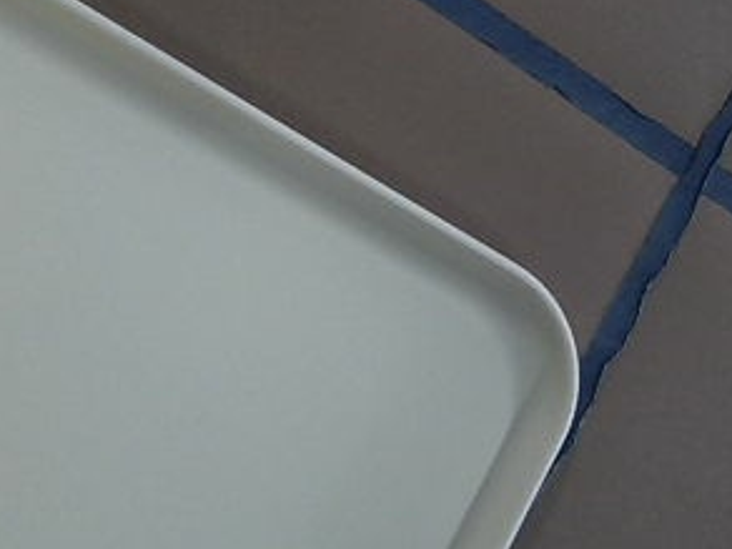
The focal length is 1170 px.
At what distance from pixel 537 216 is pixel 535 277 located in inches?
0.65

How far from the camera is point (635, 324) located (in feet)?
1.06

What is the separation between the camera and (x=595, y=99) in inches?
12.57

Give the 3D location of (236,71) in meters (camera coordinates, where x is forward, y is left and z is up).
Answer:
(0.298, 0.032, 0.051)

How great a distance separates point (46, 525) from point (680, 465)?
171 mm

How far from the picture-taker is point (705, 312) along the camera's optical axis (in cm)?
32.9

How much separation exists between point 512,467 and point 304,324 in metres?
0.07

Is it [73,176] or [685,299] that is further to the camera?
[685,299]

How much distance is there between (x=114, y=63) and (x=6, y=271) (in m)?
0.06

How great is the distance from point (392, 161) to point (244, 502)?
0.10 m

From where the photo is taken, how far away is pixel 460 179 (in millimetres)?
312

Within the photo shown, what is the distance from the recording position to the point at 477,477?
0.31m

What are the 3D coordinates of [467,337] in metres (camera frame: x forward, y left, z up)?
(0.311, -0.027, -0.017)

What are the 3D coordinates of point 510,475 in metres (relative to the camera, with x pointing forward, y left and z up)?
(0.312, -0.039, -0.054)

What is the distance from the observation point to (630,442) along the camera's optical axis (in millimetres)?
325

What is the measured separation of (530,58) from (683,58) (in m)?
0.05

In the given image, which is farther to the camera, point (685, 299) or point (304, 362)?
point (685, 299)

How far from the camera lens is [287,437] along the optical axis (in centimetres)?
30.2

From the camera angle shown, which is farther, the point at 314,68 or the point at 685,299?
the point at 685,299

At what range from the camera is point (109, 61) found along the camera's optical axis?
0.948ft

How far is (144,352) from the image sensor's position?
29.4cm
